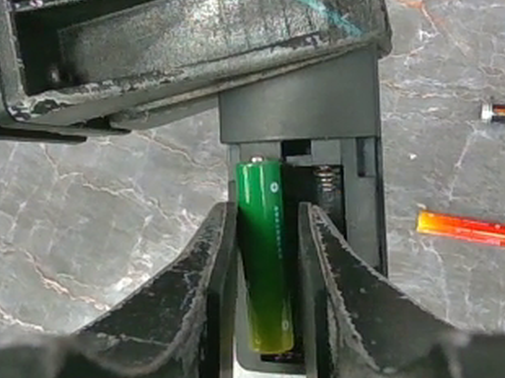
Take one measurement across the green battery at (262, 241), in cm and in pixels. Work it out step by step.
Real size: about 4.3 cm
Edge pixels: (257, 158), (270, 353)
Apparent size = sqrt((270 - 257)^2 + (353 - 158)^2) = 195 px
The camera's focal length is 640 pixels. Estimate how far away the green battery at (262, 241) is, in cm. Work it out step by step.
Depth = focal length * real size / apparent size = 640 * 4.3 / 195 = 14.1 cm
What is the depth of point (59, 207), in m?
0.36
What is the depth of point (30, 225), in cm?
35.6
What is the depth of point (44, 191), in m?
0.36
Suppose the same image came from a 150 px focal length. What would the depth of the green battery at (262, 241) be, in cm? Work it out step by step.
Depth = focal length * real size / apparent size = 150 * 4.3 / 195 = 3.3 cm
